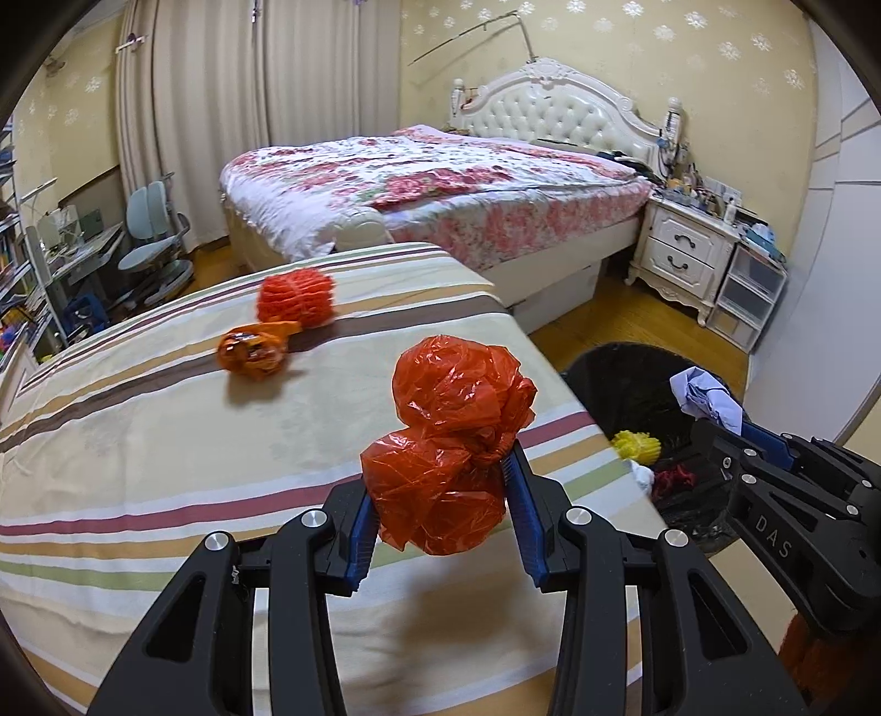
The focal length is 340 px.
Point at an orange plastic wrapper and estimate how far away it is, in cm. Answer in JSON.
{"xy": [433, 478], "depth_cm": 8.9}
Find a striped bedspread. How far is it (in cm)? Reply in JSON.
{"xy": [163, 453], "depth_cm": 16.9}
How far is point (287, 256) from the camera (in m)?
0.571
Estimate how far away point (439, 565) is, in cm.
13.8
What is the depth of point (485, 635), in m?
0.112
